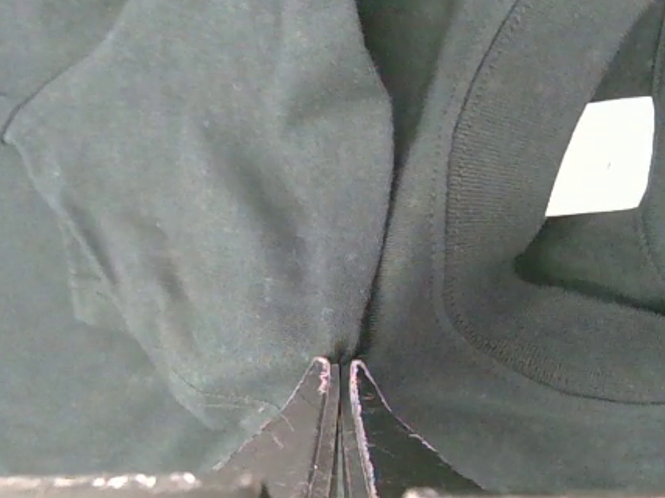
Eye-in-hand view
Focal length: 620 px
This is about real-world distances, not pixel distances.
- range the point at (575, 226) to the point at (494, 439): 3 in
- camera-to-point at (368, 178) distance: 7 in
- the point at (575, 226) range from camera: 7 in
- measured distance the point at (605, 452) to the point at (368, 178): 4 in
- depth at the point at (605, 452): 7 in
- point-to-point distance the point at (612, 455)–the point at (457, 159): 4 in
